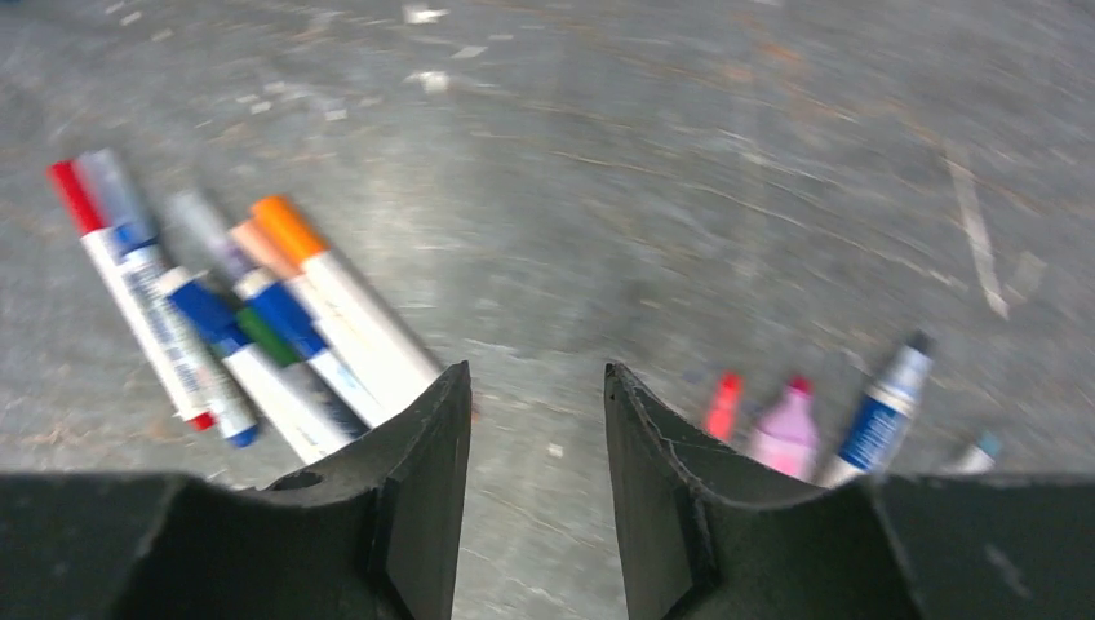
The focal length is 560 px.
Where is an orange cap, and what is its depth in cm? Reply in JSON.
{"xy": [287, 229], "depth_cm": 22.4}
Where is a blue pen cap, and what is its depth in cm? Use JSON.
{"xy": [101, 168], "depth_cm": 22.3}
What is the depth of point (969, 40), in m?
0.204
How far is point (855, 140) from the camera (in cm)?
21.2
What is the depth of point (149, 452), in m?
0.252
